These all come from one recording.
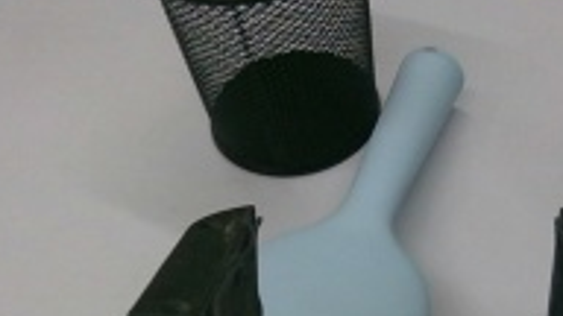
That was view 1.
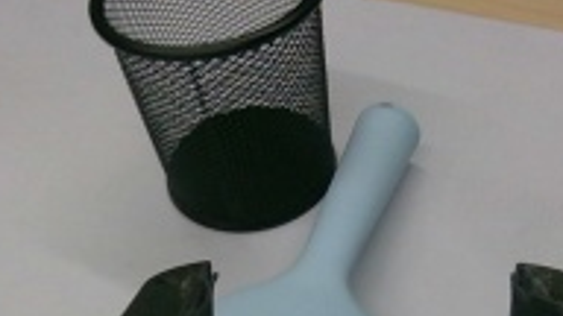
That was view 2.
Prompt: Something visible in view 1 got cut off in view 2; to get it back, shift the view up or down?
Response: down

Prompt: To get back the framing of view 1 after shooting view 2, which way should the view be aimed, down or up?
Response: down

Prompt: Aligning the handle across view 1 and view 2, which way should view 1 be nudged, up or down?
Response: down

